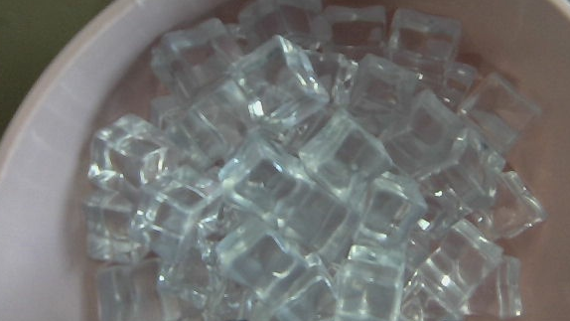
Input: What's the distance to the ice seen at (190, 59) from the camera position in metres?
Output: 0.157
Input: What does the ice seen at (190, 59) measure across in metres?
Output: 0.029
